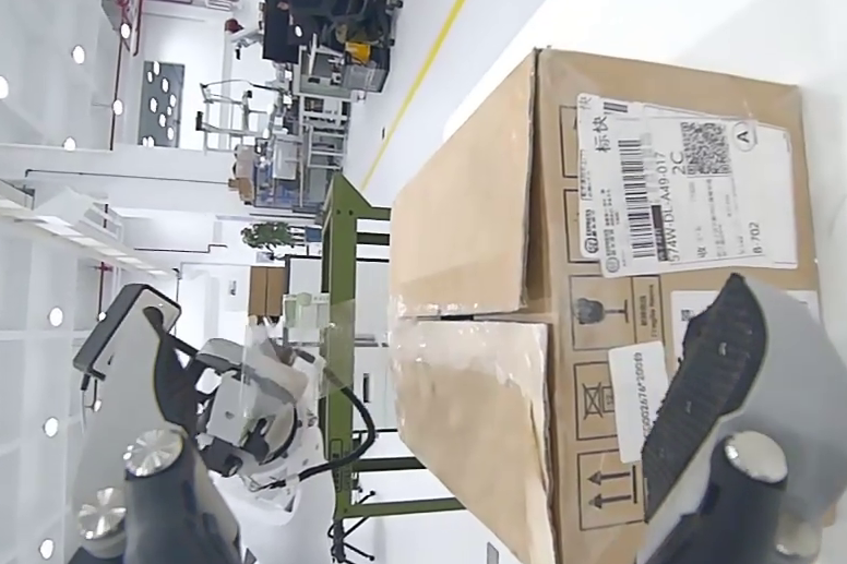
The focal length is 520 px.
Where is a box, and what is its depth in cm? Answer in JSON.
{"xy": [514, 292], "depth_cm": 23.8}
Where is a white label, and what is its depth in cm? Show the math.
Position in the image: (683, 189)
Edge pixels: (685, 111), (689, 268)
Size in pixels = √((689 - 685)² + (268 - 111)²) = 157 px
True size ≈ 7.7 cm
Depth = focal length × true size / size in pixels = 520 × 7.7 / 157 = 25.5 cm
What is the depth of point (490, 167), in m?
0.27
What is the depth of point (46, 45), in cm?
519.7
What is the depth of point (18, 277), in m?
5.46
